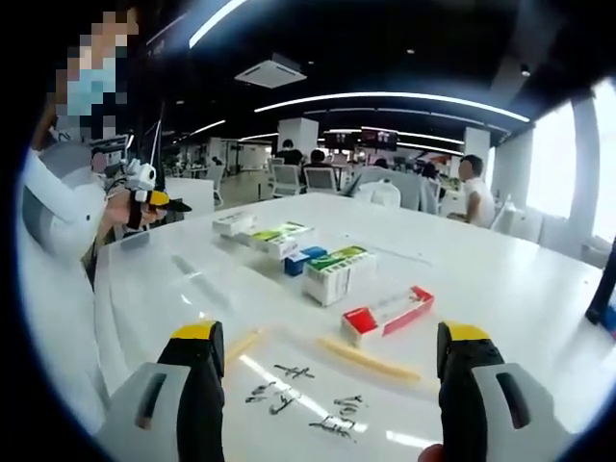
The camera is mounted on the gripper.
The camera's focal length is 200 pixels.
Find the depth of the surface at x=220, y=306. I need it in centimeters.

Approximately 25.3 centimeters.

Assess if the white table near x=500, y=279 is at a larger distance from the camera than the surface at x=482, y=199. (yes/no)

No.

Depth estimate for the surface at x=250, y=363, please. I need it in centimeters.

Approximately 16.2 centimeters.

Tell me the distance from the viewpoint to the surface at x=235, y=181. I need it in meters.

Approximately 4.518 meters.

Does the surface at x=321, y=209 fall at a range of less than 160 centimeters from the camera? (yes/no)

Yes.

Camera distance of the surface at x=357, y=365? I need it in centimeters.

Approximately 17.3 centimeters.

